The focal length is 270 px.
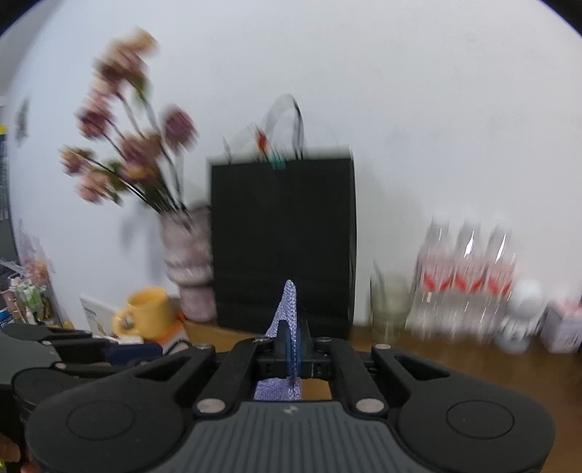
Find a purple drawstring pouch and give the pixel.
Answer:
[287,309]

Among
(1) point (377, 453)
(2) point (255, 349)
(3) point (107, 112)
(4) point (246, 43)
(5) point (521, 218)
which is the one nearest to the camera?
(1) point (377, 453)

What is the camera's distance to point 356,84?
1.324 feet

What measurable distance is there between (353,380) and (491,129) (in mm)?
512

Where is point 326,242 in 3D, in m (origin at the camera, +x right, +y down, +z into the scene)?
(0.051, -0.029, 0.401)

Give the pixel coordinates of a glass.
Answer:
(391, 306)

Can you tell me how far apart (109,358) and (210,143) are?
500 mm

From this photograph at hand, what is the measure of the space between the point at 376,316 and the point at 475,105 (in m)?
0.436

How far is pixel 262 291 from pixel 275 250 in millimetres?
82

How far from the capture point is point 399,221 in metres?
0.463

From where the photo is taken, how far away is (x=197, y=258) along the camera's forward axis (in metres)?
0.511

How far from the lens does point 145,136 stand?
36.1cm

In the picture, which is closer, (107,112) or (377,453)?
(377,453)

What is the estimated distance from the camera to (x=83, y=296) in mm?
1005

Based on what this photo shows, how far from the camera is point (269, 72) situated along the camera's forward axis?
445 mm

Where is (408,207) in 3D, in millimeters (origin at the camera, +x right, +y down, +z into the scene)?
(208, -97, 448)

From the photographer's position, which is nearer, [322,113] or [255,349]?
[255,349]

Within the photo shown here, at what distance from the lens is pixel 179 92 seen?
52.0 centimetres

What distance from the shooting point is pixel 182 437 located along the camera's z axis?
1.71 inches
